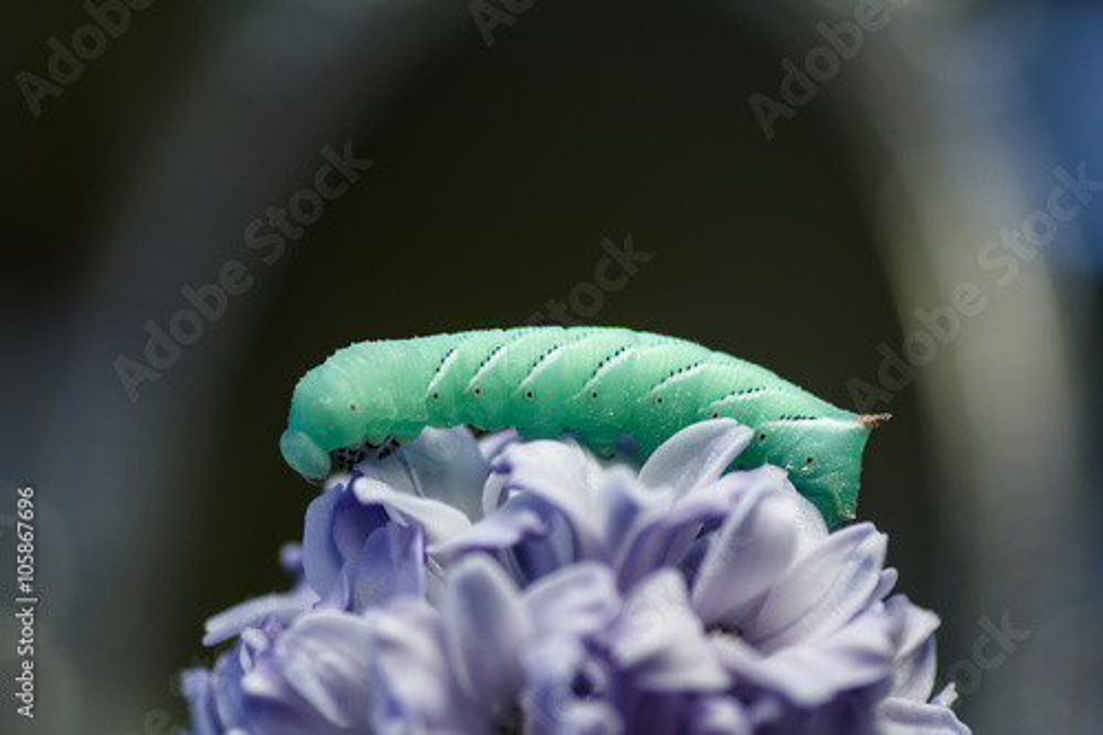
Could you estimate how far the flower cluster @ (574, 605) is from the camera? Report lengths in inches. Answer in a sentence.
The distance between the lens and the flower cluster @ (574, 605) is 6.9 inches.
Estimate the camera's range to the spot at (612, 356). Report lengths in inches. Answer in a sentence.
From where the picture was taken, the spot at (612, 356) is about 9.7 inches away.
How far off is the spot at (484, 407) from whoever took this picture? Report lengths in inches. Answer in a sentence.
The distance from the camera to the spot at (484, 407) is 9.5 inches.
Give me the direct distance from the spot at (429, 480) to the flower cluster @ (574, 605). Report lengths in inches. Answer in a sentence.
The distance from the spot at (429, 480) to the flower cluster @ (574, 605) is 1.7 inches.
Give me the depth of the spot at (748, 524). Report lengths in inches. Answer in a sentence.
Looking through the camera, the spot at (748, 524) is about 7.4 inches away.
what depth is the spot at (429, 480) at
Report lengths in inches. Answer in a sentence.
The camera's distance to the spot at (429, 480) comes out to 8.4 inches.
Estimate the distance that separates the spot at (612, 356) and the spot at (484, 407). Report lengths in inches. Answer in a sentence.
Measured in 3D, the distance from the spot at (612, 356) to the spot at (484, 407) is 0.7 inches.
